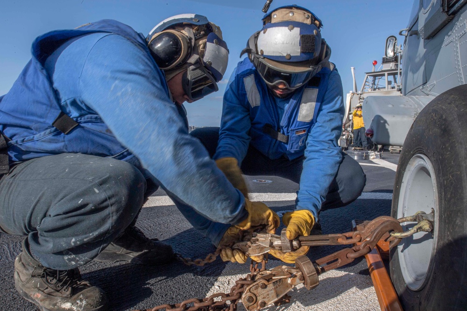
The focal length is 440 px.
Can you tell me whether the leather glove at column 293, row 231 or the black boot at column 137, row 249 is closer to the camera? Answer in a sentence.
The leather glove sits closer.
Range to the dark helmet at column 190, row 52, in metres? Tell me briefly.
Around 1.23 metres.
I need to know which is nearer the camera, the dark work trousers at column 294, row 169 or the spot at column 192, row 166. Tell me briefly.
the spot at column 192, row 166
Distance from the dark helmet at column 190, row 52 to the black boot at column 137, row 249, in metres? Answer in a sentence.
They're about 0.68 metres apart.
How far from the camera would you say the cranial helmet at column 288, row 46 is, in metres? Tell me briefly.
Around 1.42 metres.
